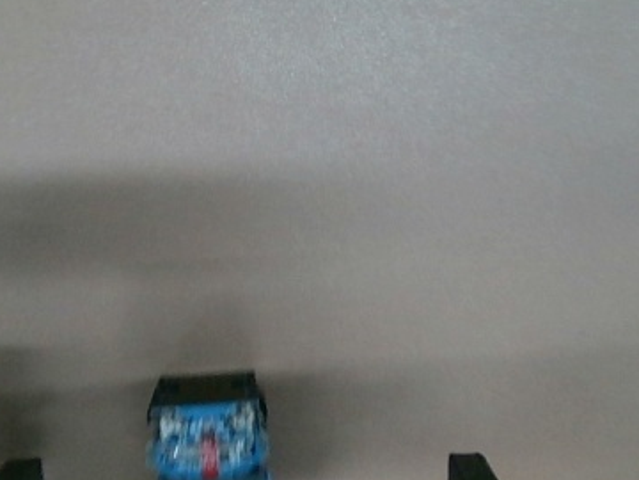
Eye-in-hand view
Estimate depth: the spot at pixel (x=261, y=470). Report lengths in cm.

21.5 centimetres

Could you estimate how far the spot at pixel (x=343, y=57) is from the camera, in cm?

21.7 centimetres

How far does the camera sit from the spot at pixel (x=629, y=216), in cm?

23.8 centimetres

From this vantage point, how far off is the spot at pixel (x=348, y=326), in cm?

23.3 centimetres

